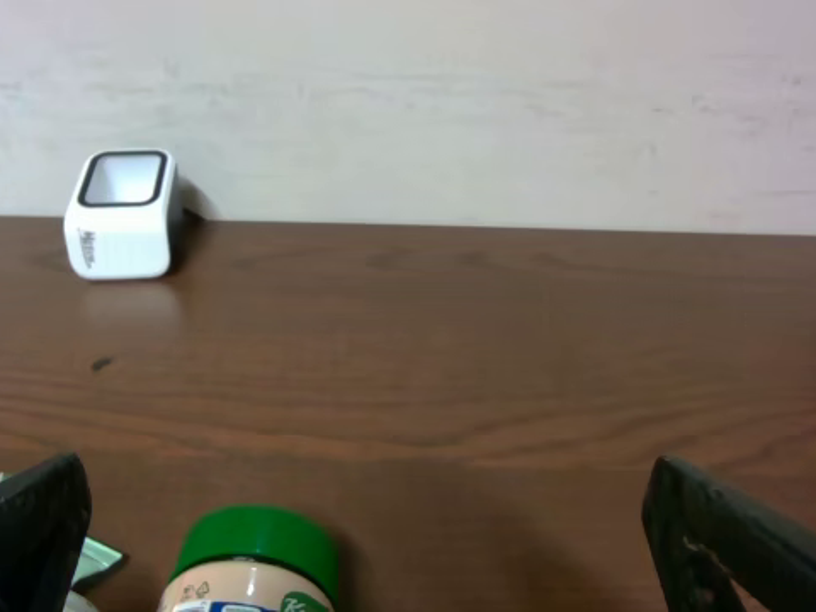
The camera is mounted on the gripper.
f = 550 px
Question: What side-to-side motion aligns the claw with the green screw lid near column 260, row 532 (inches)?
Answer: Probably 1.5 in left.

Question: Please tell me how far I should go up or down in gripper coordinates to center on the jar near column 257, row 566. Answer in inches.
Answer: The gripper should go 3.7 in down.

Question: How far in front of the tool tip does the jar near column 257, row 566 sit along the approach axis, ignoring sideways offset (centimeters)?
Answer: 6.6 cm along the approach axis.

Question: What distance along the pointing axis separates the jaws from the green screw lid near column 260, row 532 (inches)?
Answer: The green screw lid near column 260, row 532: 3.1 in.

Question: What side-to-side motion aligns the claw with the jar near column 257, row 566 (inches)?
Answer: Close to 1.4 in left.

